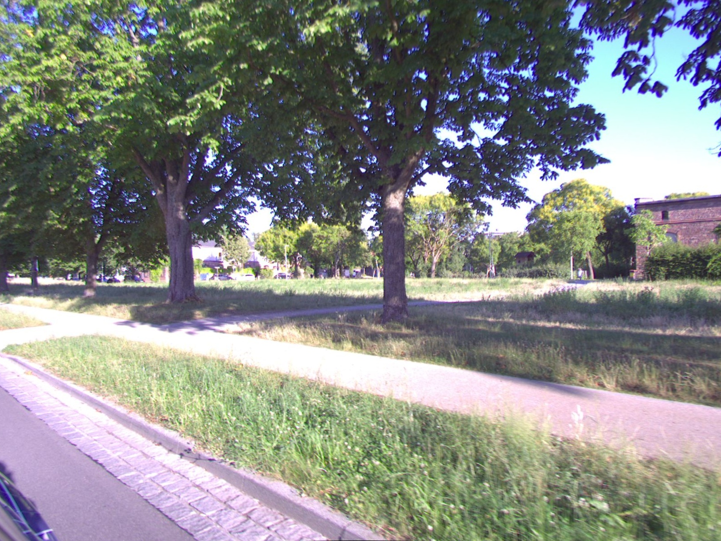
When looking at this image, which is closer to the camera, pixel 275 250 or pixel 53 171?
pixel 53 171

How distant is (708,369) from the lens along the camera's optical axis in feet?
18.2

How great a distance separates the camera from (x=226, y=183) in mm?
16773

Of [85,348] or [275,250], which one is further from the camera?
[275,250]

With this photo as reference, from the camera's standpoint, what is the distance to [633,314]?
33.8 feet

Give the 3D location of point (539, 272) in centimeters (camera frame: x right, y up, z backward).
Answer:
(1500, -19, -3754)

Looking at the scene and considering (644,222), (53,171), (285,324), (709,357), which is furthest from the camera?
(644,222)

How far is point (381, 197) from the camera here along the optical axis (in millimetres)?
9883

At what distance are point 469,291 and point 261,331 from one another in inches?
925

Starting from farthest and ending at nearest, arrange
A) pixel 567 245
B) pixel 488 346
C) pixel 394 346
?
pixel 567 245 > pixel 394 346 > pixel 488 346

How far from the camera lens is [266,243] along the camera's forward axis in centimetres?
5844

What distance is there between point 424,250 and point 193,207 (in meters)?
35.7

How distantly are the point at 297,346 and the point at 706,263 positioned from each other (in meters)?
25.6

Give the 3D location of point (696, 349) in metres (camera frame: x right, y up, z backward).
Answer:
(5.00, -1.15, -6.65)

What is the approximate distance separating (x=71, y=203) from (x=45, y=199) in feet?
4.57

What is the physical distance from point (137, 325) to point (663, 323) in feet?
47.3

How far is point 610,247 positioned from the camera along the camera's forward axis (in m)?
46.1

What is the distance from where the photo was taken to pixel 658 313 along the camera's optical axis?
40.3 ft

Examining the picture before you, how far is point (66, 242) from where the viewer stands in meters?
25.9

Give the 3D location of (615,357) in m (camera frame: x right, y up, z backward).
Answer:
(3.69, -1.22, -6.48)

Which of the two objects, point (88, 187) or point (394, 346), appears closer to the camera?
point (394, 346)

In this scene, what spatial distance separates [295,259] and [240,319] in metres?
48.6

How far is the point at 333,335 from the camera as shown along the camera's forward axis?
31.2 ft
